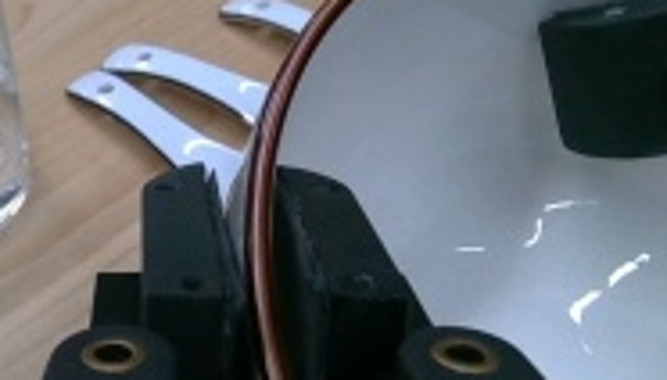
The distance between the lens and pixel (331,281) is 77 mm.
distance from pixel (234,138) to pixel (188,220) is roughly 188 mm
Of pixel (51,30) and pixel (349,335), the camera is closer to pixel (349,335).
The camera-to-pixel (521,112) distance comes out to 175 mm.
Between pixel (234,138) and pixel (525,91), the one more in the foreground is pixel (525,91).
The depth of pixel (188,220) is 90 mm.
